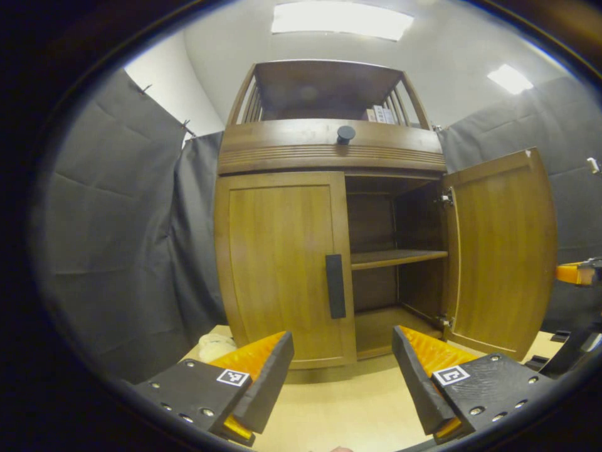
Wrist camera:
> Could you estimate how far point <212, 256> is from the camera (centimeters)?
~111.7 centimeters
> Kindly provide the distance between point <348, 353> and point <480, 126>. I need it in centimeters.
~184.8 centimeters
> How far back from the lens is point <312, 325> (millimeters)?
~410 millimeters
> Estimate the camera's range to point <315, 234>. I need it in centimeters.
~42.7 centimeters
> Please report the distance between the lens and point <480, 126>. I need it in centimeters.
~89.3 centimeters
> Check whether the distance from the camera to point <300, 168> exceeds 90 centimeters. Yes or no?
no
